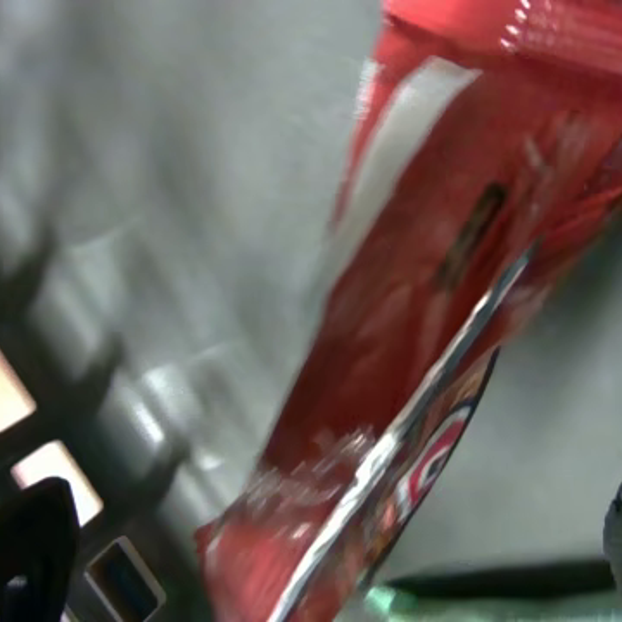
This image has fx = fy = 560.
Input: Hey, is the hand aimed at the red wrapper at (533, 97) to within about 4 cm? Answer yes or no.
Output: No
